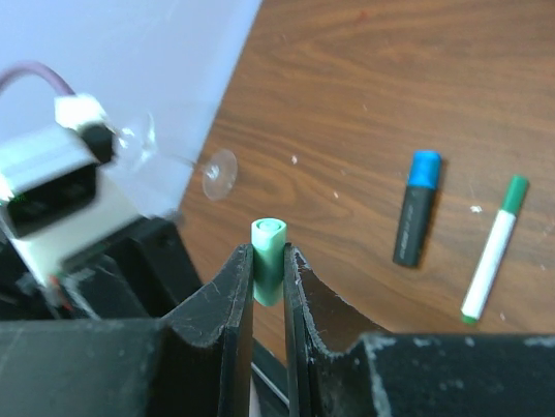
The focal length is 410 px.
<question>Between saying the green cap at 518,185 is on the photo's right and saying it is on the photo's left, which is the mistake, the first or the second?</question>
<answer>the second</answer>
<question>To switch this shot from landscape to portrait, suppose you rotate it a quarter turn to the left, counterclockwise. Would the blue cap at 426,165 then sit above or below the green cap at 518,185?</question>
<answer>below</answer>
